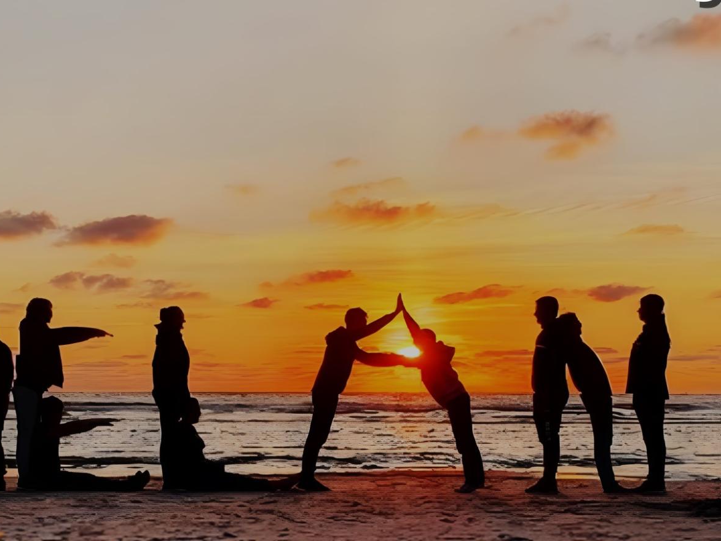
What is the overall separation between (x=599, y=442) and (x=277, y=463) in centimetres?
859

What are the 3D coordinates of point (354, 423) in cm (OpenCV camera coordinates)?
(-20, 506, 3791)

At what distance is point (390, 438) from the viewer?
2824 cm

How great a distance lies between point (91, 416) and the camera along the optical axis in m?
50.4

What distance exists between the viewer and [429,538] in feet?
27.9

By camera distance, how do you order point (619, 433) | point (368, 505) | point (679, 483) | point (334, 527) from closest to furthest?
point (334, 527)
point (368, 505)
point (679, 483)
point (619, 433)

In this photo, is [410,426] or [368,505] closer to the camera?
[368,505]

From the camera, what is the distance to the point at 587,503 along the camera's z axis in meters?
10.9

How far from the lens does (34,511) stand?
9758mm

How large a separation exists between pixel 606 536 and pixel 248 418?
36652 mm

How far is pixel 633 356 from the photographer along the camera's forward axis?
11.6 meters

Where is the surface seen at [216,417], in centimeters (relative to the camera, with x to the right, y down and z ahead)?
(-569, 580, 4479)

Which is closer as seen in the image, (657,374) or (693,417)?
(657,374)

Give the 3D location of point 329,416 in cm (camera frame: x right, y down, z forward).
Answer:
(-33, 153, 1202)

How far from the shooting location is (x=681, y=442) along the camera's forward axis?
92.2 feet

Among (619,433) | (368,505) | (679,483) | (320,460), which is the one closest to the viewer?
(368,505)

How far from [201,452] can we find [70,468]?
21.8 ft

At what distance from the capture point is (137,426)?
34.7 m

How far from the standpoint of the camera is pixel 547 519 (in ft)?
31.6

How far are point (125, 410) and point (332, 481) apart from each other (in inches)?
1717

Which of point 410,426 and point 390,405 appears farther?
point 390,405

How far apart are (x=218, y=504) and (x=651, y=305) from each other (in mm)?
4676

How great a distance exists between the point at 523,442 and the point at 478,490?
15423 mm
